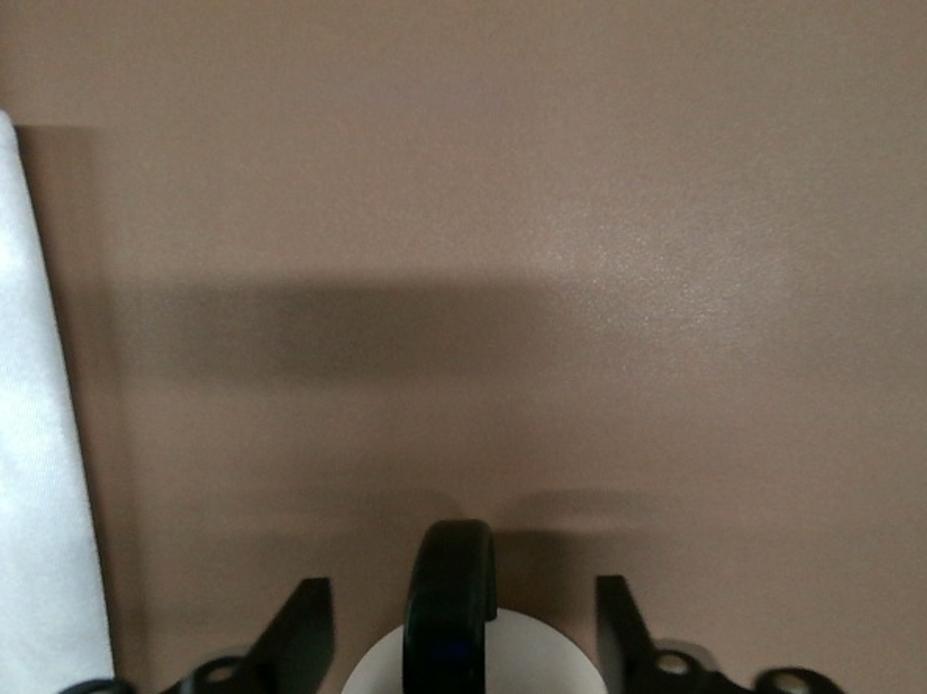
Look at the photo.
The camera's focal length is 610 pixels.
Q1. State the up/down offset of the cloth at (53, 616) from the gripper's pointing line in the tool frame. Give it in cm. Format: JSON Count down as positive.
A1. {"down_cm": 1.7}

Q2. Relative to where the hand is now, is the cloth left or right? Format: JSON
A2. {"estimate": "left"}

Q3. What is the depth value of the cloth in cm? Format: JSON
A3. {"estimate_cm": 18.7}

